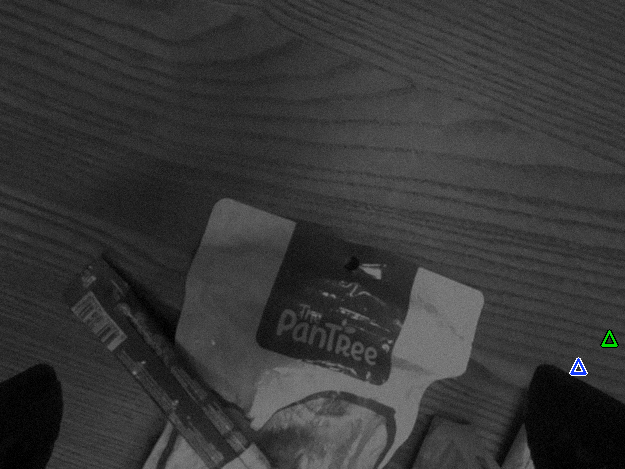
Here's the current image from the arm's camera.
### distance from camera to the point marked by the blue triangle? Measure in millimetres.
261 millimetres

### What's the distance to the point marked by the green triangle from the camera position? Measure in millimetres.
259 millimetres

